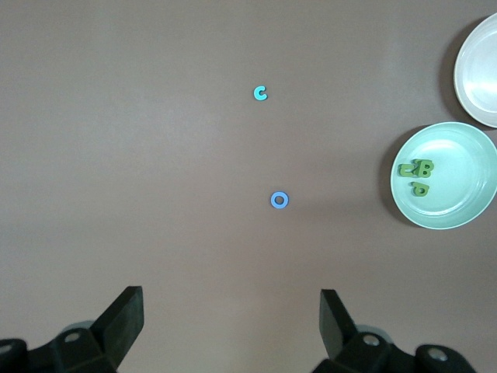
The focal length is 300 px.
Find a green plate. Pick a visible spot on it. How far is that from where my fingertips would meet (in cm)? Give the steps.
Where the fingertips would meet: pixel (232, 303), depth ≈ 16.4 cm
Green plate: pixel (461, 180), depth ≈ 56.6 cm
Forward = object depth - fingertip depth = 56.6 - 16.4 = 40.2 cm
Right of the fingertips ≈ 41.1 cm
Down from the fingertips ≈ -8.0 cm
Distance = sqrt(forward^2 + right^2 + down^2) = sqrt(40.2^2 + 41.1^2 + (-8.0)^2) = 58.0 cm
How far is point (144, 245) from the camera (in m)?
0.608
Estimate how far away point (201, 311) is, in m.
0.629
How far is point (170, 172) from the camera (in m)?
0.582
